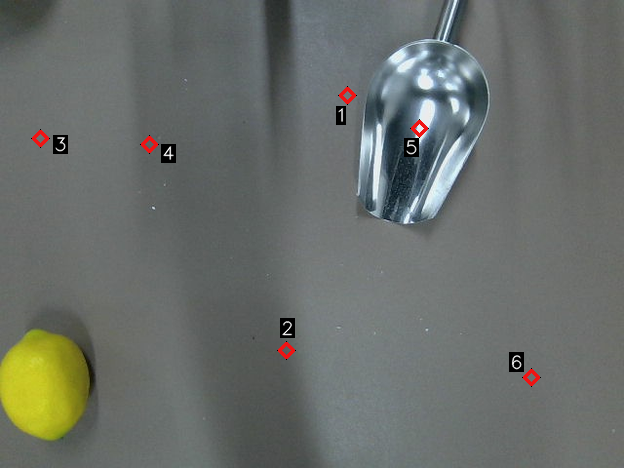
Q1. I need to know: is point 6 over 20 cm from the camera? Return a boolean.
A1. True

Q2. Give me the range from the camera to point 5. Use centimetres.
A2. 37.4 cm.

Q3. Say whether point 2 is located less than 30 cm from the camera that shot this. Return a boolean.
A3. False

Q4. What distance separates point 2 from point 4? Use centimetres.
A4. 22.4 cm.

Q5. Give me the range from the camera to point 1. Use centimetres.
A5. 40.4 cm.

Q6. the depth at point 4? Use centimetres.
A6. 40.9 cm.

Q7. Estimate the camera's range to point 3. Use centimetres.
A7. 41.2 cm.

